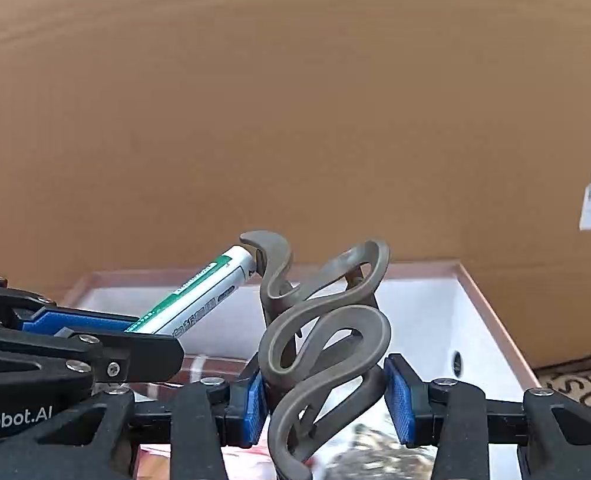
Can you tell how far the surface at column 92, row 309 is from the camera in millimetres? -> 328
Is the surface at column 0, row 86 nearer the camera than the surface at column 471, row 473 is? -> No.
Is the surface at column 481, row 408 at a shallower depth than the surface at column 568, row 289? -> Yes.
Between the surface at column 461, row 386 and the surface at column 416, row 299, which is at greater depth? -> surface at column 416, row 299
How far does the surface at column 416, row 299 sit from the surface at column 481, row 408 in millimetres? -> 259
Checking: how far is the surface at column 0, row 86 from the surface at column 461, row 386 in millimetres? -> 369
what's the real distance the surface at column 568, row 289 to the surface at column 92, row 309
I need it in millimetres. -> 411
